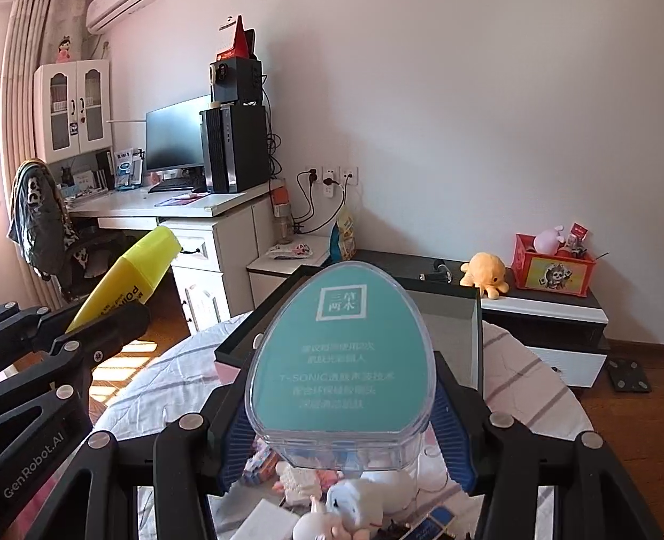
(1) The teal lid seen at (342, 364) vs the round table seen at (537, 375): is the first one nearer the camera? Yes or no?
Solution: Yes.
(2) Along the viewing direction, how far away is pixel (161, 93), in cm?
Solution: 160.5 cm.
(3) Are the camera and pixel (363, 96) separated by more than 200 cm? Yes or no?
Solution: No.
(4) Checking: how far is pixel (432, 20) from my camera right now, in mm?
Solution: 1030 mm.
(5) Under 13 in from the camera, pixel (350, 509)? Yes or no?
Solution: Yes.
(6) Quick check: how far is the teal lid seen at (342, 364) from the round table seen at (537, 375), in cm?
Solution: 37.0 cm.
